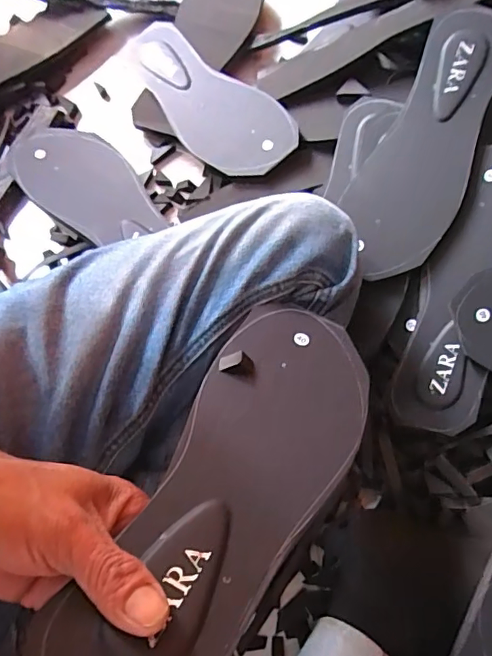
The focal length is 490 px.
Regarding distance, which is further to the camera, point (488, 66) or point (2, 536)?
point (488, 66)

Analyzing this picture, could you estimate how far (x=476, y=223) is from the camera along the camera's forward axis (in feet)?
1.414

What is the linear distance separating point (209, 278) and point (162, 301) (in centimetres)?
3.8

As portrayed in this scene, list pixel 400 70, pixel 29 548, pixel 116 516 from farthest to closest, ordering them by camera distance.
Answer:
pixel 400 70 > pixel 116 516 > pixel 29 548

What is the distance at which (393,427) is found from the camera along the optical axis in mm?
422

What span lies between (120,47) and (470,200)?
486 mm

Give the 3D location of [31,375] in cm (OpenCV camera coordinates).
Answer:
(-15.2, 3.6, 36.6)

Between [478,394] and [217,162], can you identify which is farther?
[217,162]

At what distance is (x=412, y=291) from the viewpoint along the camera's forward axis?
43.8cm

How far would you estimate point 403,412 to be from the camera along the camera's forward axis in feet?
1.353

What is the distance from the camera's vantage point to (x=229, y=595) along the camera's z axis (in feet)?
0.711

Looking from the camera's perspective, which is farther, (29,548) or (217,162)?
(217,162)

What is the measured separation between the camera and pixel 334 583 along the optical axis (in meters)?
0.397

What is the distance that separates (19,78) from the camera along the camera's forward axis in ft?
2.091

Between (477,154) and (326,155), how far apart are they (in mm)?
159

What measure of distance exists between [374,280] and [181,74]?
346 mm

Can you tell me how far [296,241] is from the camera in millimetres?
358

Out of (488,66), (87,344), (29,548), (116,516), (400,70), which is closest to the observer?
(29,548)

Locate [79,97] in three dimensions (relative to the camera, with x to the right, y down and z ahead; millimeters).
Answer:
(-198, -276, 641)

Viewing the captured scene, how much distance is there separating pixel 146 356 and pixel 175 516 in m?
0.141

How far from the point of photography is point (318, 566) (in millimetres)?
409

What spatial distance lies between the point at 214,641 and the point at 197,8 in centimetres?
68.6

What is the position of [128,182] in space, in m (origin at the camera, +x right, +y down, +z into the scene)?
(-0.126, -0.157, 0.568)
